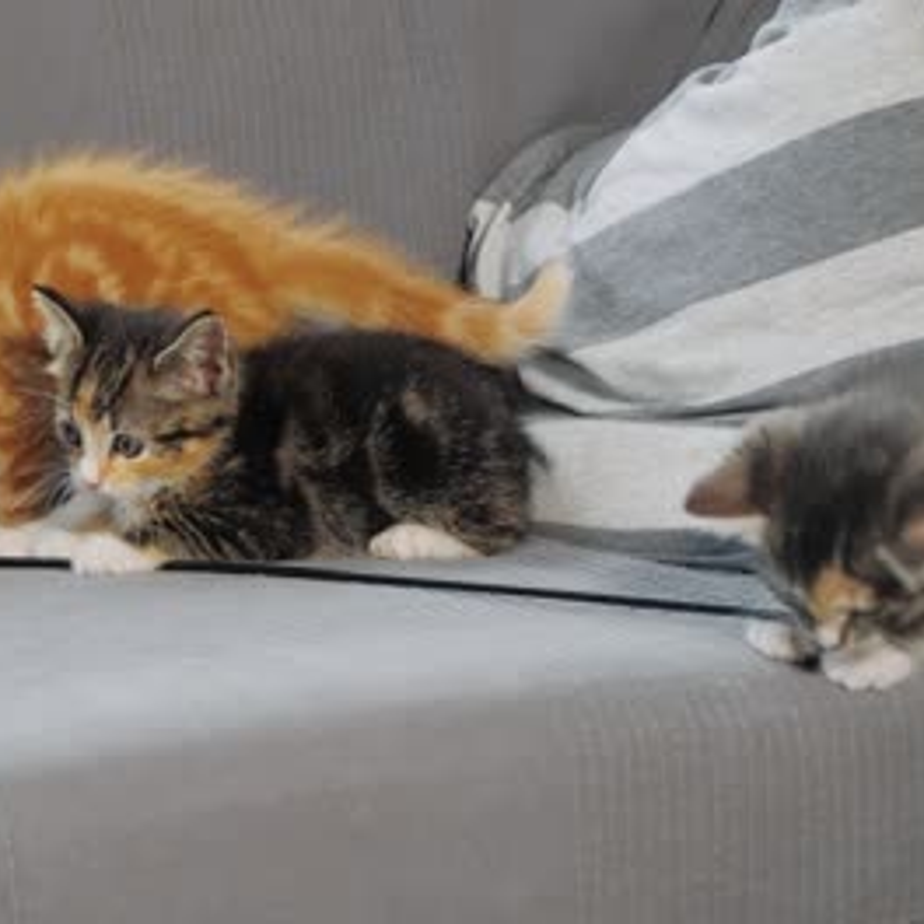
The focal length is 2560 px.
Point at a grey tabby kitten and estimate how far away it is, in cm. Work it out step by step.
Location: (278, 442)
Endpoints: (57, 414), (526, 474)
Size in the image = √((526 − 57)² + (474 − 414)²) = 473 px
Actual size ≈ 17.9 cm
Distance from the camera = focal length × actual size ÷ size in the image = 2560 × 17.9 ÷ 473 = 96.9 cm
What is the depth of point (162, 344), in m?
0.956
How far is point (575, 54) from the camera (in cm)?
108.6
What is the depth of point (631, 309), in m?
0.976
